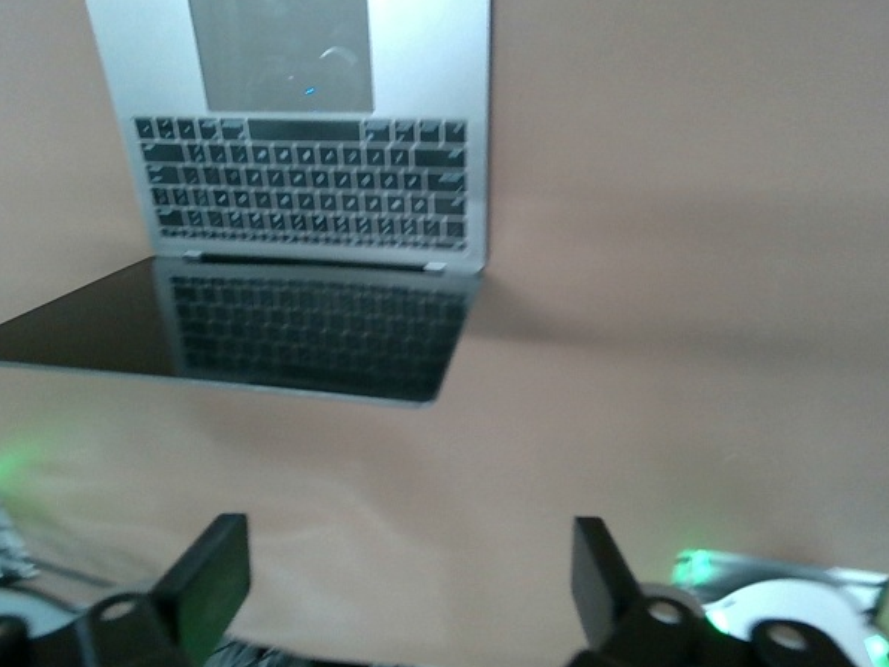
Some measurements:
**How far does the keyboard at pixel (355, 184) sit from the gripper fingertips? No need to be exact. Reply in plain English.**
Measured from the fingertips, the keyboard at pixel (355, 184) is 34 centimeters away.

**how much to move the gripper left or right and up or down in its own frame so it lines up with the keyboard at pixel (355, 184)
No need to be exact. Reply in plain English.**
The alignment correction needed for the keyboard at pixel (355, 184) in the gripper's frame is 6 centimeters to the left and 13 centimeters up.

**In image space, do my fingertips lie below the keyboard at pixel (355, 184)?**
Yes.

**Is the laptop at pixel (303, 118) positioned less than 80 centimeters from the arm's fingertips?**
yes

